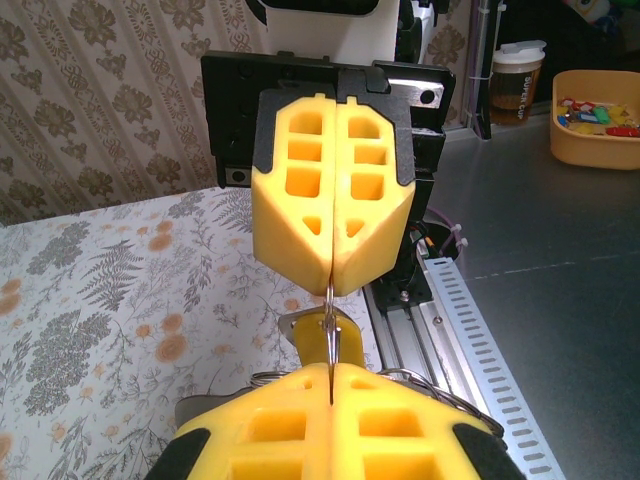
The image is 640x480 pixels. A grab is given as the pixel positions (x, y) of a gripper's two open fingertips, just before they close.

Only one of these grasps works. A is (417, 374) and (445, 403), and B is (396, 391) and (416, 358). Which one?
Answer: B

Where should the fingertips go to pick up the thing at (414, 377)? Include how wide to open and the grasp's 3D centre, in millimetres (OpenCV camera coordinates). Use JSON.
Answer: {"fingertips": [[426, 402], [438, 378]], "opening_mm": 31, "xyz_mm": [116, 158, 410]}

